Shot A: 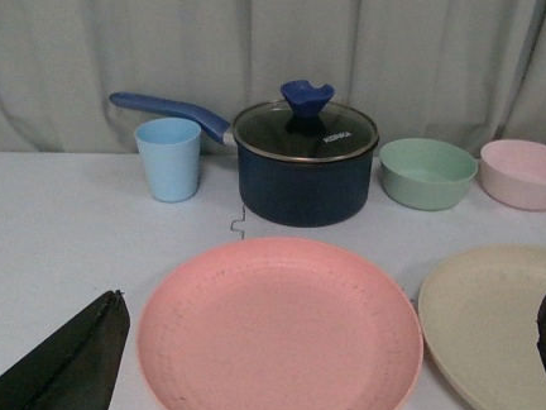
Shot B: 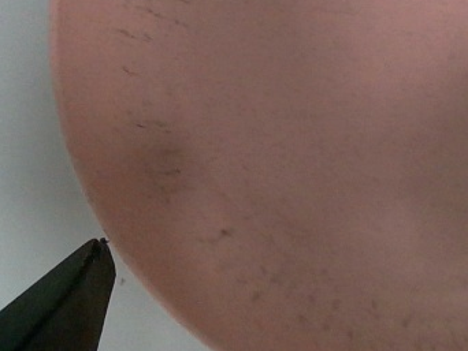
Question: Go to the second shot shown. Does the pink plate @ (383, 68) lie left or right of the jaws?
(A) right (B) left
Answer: A

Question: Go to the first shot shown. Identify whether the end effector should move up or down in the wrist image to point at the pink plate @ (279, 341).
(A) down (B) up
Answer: A

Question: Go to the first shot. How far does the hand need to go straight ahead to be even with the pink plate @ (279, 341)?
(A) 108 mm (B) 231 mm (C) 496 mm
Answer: B

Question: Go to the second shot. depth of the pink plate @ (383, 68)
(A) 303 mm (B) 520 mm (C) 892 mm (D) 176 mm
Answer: D

